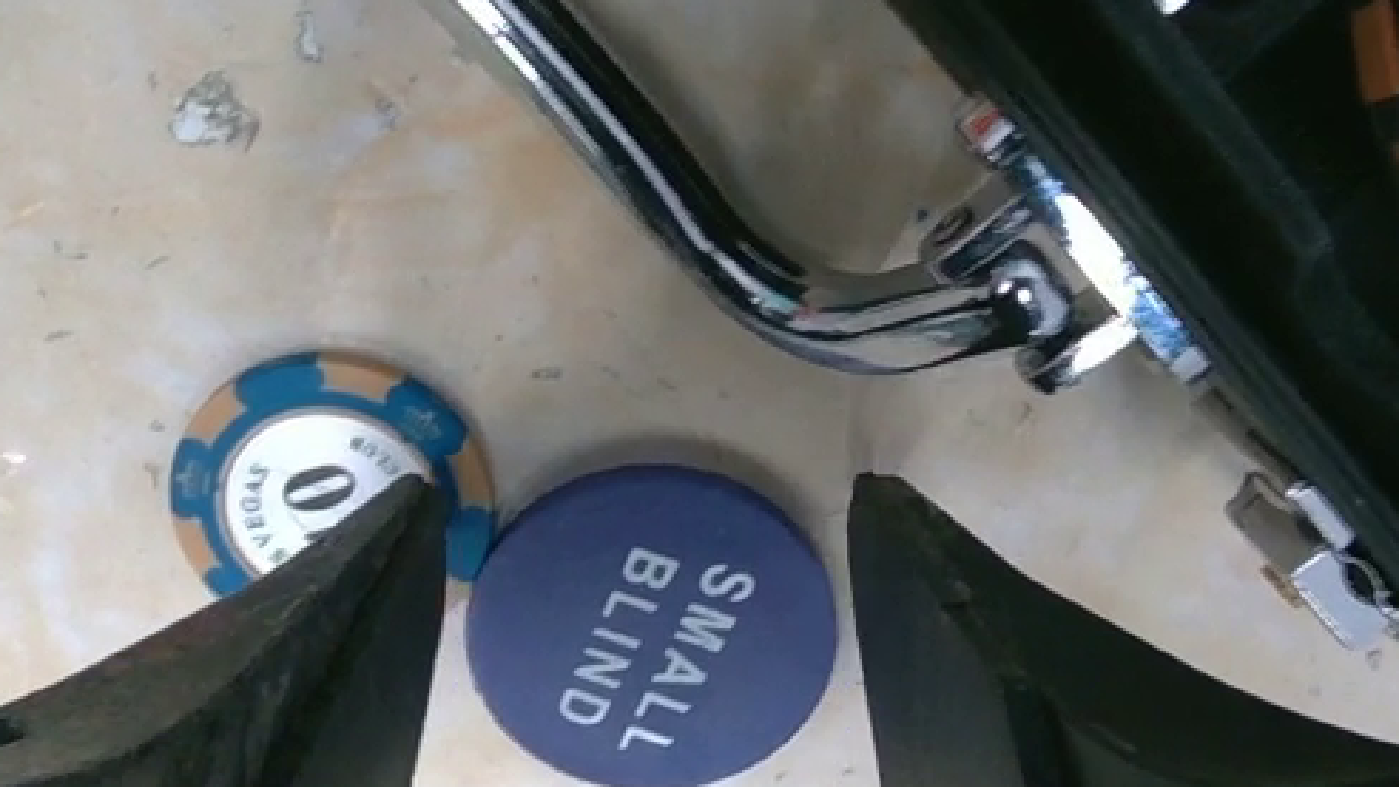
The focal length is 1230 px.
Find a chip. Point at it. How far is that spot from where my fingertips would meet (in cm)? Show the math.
Where the fingertips would meet: pixel (653, 496), depth ≈ 14.9 cm
Chip: pixel (319, 424), depth ≈ 14.9 cm
Ahead = object depth - fingertip depth = 14.9 - 14.9 = 0.0 cm
Right of the fingertips ≈ -4.0 cm
Down from the fingertips ≈ -0.9 cm
Total distance = √(ahead² + right² + down²) = √(0.0² + (-4.0)² + (-0.9)²) = 4.1 cm
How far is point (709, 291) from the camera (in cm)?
13.8
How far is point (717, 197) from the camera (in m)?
0.136
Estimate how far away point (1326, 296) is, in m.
0.109
